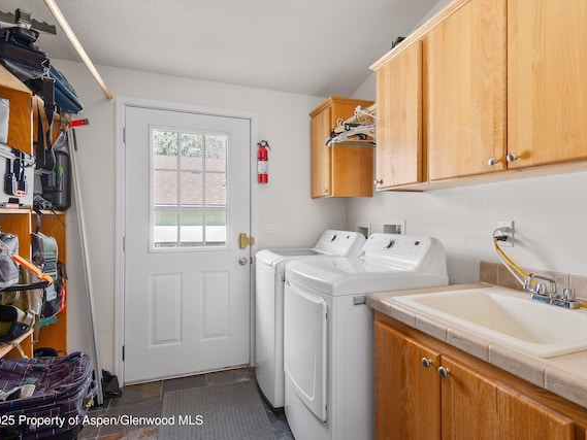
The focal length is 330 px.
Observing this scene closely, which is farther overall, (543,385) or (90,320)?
(90,320)

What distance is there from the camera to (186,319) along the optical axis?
260 centimetres

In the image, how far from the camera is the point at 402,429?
3.99ft

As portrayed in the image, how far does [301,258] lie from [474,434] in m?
1.38

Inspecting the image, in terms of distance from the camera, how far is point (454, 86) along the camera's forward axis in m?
1.35

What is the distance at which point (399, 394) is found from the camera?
123cm

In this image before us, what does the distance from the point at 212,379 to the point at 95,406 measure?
2.47 feet

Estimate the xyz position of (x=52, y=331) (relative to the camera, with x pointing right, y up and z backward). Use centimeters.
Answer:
(-163, -75, -230)

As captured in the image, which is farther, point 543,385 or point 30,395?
point 30,395

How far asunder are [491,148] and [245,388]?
222 cm

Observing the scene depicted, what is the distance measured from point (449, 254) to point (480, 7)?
121 centimetres

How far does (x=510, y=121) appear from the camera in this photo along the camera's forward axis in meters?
1.11

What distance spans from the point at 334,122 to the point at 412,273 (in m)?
1.38

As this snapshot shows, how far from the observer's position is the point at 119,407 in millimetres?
2203

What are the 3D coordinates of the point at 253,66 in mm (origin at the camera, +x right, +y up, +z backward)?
(-295, 1147, -2470)

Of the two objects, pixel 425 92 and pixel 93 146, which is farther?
pixel 93 146

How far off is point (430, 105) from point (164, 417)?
2.34m

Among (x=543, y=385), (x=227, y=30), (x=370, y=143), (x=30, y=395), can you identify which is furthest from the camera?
(x=370, y=143)

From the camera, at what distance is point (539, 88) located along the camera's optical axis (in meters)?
1.01

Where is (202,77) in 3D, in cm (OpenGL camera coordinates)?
(-71, 112, -263)

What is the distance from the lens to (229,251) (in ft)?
8.91

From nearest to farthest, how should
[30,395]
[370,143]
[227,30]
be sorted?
[30,395] < [227,30] < [370,143]

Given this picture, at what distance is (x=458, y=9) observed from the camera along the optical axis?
1321 mm
